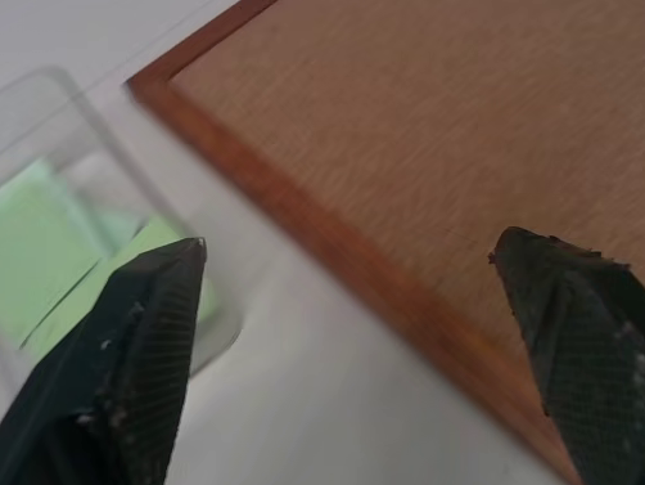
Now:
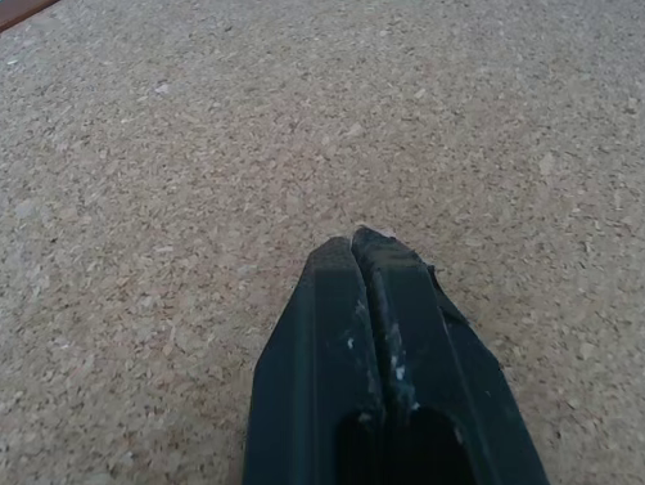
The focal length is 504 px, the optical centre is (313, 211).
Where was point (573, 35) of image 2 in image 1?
out of view
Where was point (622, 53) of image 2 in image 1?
out of view
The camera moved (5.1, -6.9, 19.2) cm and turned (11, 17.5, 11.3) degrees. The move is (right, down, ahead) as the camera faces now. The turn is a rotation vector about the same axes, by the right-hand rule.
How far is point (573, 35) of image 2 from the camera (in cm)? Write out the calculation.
Same point in image 1: out of view, so can't triangulate
Estimated depth: about 16.3 cm
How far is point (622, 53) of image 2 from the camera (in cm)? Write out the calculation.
Same point in image 1: out of view, so can't triangulate
Estimated depth: about 15.5 cm
